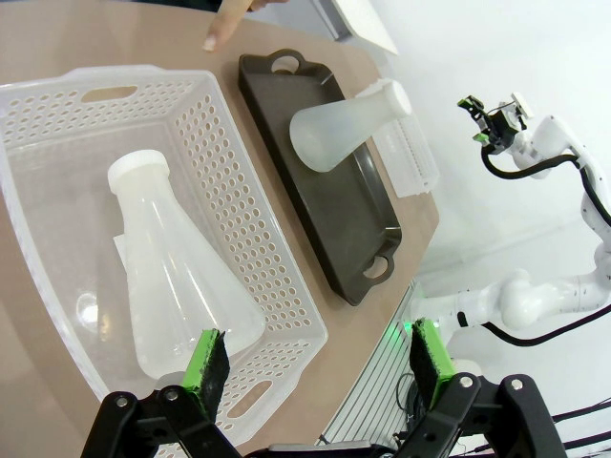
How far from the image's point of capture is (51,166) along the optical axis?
0.224m

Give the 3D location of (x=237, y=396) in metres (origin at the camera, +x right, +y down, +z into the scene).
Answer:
(-0.058, 0.139, 0.269)

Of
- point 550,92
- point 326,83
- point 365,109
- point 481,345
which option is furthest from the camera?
point 481,345

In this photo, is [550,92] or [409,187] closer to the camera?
[409,187]

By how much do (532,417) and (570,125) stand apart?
70.90 inches

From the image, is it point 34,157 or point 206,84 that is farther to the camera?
point 206,84

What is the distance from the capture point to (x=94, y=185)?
0.255 metres

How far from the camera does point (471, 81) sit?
144.9 centimetres

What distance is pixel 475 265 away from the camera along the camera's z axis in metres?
1.731

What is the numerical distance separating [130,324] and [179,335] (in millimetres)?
72

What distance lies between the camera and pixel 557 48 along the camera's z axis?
1161 millimetres

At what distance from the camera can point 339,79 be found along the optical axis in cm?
73.2

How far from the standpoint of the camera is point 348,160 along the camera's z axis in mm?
638

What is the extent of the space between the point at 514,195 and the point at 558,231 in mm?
318

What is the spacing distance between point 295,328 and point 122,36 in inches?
14.60

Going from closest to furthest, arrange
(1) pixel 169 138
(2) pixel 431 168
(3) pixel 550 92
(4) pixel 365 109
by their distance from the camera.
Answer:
1. (1) pixel 169 138
2. (4) pixel 365 109
3. (2) pixel 431 168
4. (3) pixel 550 92

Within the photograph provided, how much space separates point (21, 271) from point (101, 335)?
82 mm

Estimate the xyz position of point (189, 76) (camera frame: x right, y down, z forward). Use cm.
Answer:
(-10.4, -14.1, 27.6)

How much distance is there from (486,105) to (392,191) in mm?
1088

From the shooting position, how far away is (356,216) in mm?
604

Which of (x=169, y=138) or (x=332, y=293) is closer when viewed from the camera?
(x=169, y=138)

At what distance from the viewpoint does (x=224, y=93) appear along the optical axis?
419 mm

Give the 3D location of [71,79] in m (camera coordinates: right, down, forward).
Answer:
(-0.159, -0.105, 0.180)
